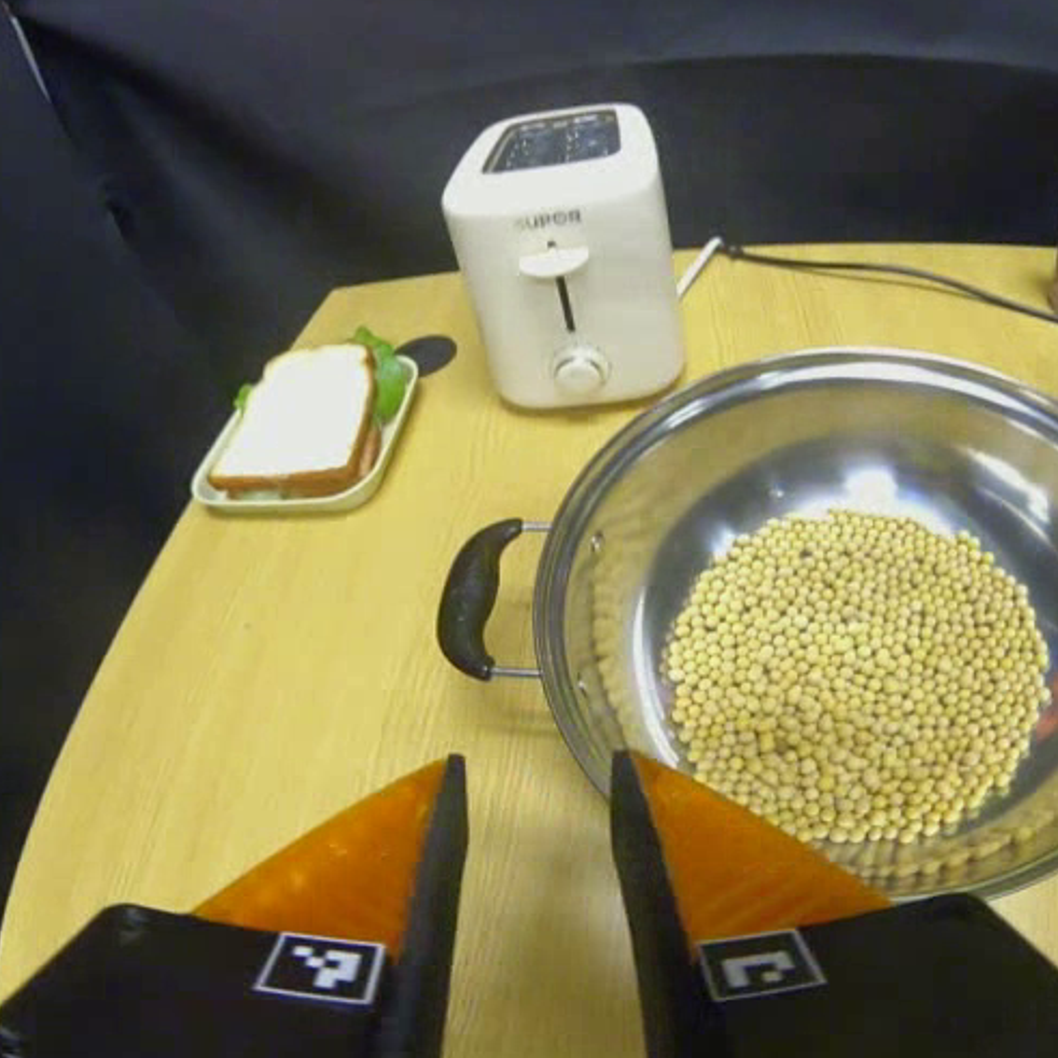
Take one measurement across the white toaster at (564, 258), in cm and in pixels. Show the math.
Actual size: about 11.5 cm
Edges: (465, 275), (669, 242)
Size in pixels = sqrt((669 - 465)^2 + (275 - 242)^2) = 207 px
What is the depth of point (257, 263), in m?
0.671
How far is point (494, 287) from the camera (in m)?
0.374
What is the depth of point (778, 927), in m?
0.069
